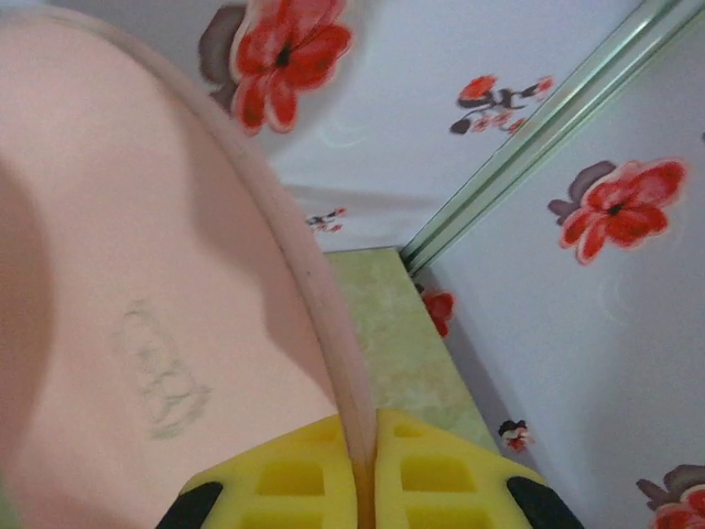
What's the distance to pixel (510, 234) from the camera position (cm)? 47.5 cm, roughly.
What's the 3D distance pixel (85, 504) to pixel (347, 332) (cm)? Estimated: 16.7 cm.
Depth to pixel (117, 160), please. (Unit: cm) It's roughly 11.6 cm from the lens.
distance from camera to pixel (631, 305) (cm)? Pixel (631, 305) sits about 38.8 cm away.
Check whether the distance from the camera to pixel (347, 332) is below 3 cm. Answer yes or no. No.
